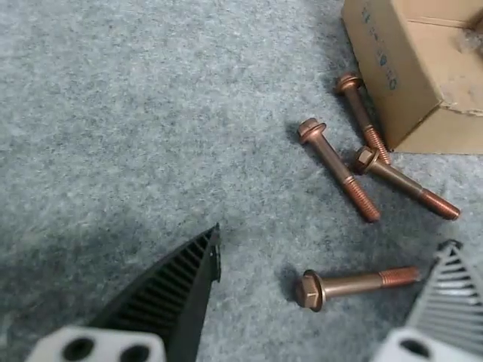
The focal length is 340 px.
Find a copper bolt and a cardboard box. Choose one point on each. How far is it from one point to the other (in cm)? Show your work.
Copper bolt: pixel (367, 162), depth ≈ 20.5 cm
Cardboard box: pixel (425, 83), depth ≈ 19.8 cm
Offset in the image plane ≈ 5.5 cm
Depth offset = 20.5 − 19.8 = 0.7 cm
Straight-line distance = √(offset in the image plane² + depth offset²) = √(5.5² + 0.7²) = 5.5 cm
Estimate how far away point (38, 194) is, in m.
0.170
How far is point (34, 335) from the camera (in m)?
0.141
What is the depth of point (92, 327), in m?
0.077
